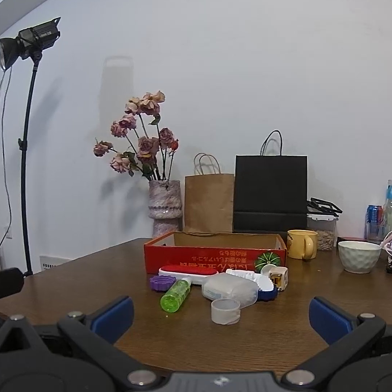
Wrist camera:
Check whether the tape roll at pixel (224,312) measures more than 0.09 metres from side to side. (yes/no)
no
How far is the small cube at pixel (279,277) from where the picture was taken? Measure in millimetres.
515 millimetres
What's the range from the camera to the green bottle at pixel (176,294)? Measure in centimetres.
43.8 centimetres
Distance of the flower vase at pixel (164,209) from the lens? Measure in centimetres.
99.0 centimetres
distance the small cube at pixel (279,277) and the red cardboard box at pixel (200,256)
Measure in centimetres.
18.0 centimetres
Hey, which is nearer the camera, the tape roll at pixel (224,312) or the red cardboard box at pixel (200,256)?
the tape roll
